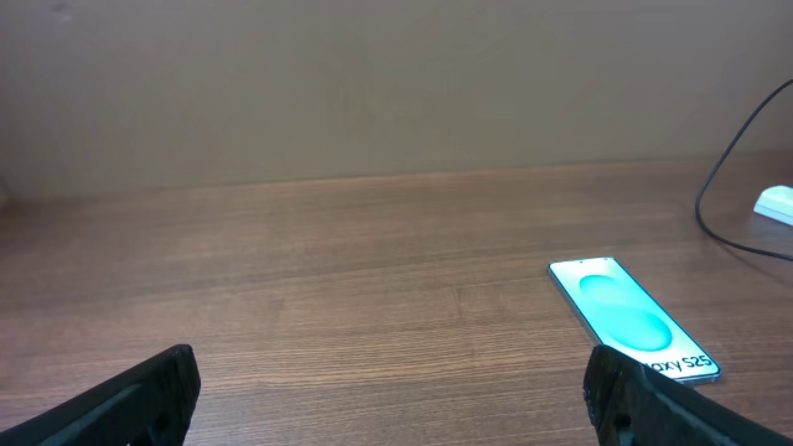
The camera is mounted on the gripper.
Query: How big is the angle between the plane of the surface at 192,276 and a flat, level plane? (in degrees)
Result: 0
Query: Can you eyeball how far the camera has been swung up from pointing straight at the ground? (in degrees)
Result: 60
